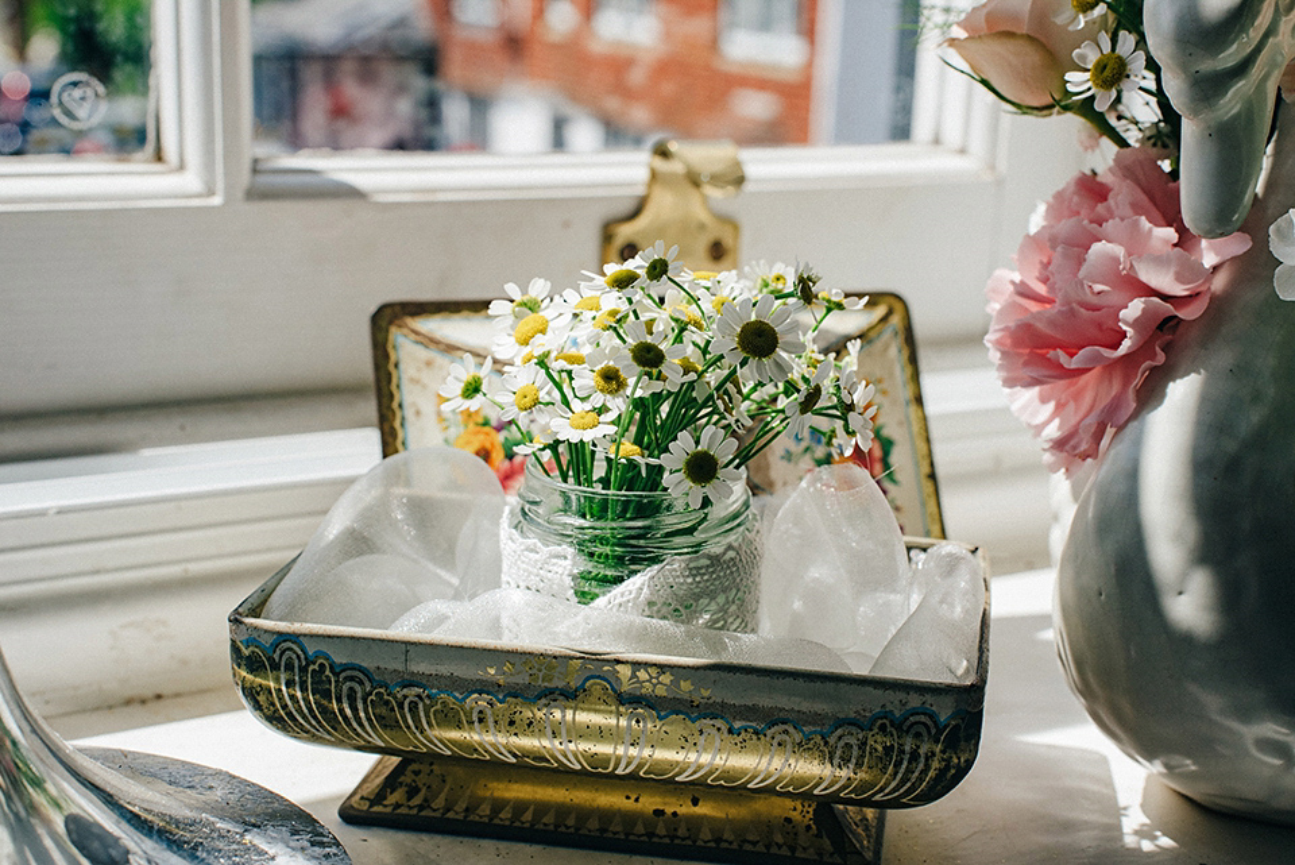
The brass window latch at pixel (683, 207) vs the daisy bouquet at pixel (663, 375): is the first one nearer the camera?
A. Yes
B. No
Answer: B
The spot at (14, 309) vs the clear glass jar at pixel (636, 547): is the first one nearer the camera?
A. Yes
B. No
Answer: B
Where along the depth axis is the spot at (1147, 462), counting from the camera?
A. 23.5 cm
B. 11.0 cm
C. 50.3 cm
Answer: C
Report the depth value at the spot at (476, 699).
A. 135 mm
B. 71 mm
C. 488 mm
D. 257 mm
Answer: C
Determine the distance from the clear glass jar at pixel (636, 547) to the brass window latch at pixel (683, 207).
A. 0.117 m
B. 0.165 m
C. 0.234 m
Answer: C
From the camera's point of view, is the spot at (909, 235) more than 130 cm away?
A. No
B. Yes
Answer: A
